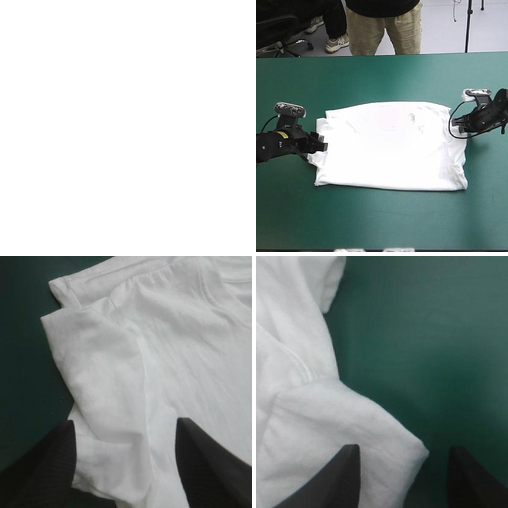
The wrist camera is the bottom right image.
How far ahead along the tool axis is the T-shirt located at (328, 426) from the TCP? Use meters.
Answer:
0.008 m
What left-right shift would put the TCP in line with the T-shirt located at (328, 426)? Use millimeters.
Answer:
31 mm to the left
